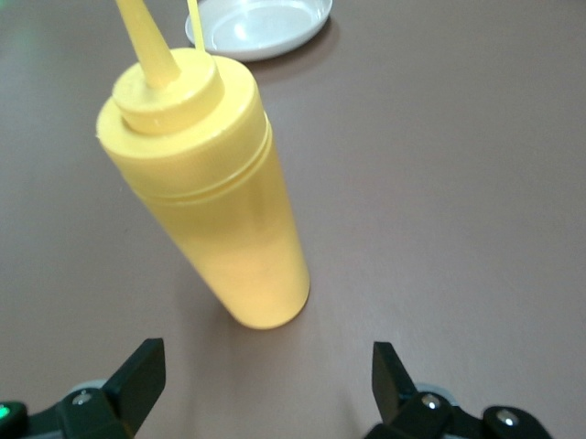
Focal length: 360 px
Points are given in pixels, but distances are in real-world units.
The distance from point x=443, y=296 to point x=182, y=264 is 194 millimetres.
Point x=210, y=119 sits 118 millimetres from the camera.
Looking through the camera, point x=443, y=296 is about 235 millimetres away.
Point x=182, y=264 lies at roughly 280 millimetres from the camera.
